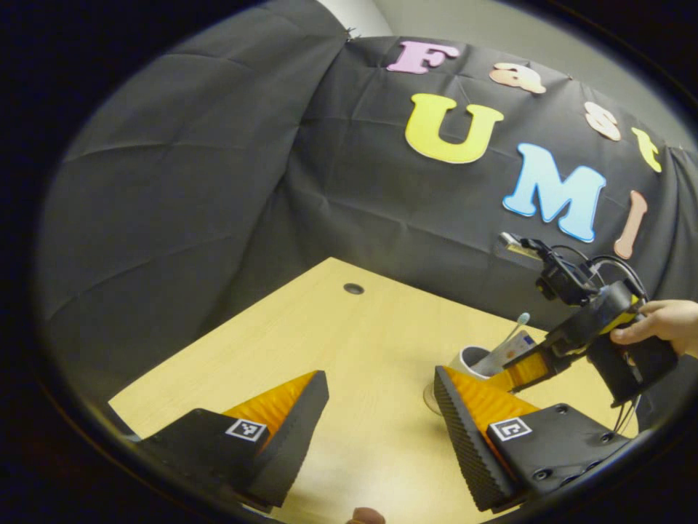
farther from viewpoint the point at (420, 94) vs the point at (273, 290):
point at (273, 290)
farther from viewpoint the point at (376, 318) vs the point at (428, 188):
point at (428, 188)
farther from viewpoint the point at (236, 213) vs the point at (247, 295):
point at (247, 295)
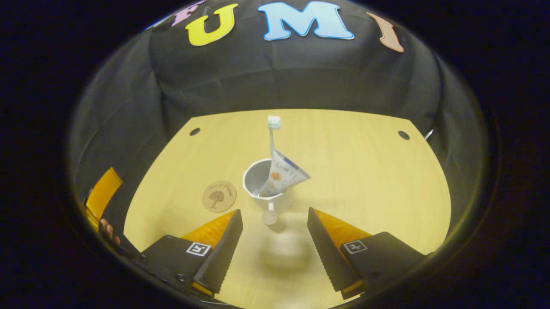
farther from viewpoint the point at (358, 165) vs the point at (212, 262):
point at (358, 165)
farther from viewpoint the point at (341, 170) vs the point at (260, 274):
point at (341, 170)
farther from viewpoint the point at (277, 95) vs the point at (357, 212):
point at (277, 95)
